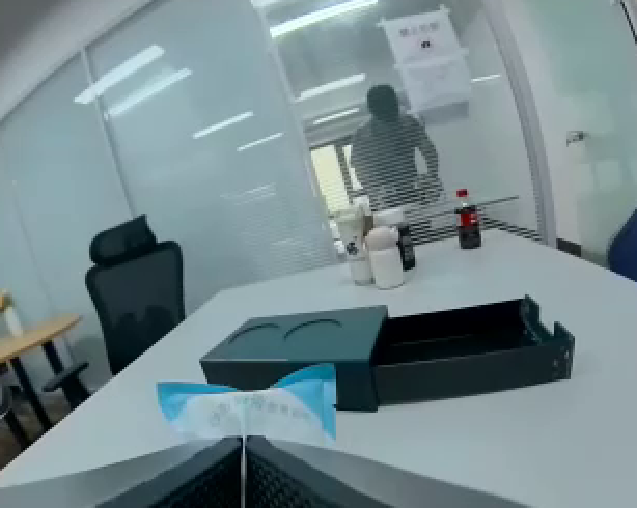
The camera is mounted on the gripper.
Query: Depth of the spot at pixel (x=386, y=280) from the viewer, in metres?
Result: About 0.718m
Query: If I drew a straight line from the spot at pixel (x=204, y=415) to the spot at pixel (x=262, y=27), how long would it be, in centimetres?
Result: About 176.8cm
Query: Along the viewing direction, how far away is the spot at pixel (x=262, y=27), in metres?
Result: About 1.397m
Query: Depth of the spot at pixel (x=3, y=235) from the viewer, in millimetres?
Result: About 1760mm
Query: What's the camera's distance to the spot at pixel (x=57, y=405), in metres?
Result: About 1.754m
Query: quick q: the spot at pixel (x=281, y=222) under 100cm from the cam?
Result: No
